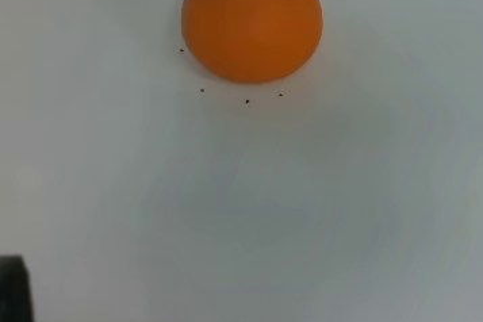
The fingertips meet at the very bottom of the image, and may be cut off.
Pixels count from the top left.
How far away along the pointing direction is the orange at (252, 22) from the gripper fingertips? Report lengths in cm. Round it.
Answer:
about 31 centimeters
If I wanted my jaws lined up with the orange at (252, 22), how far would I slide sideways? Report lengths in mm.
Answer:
29 millimeters left
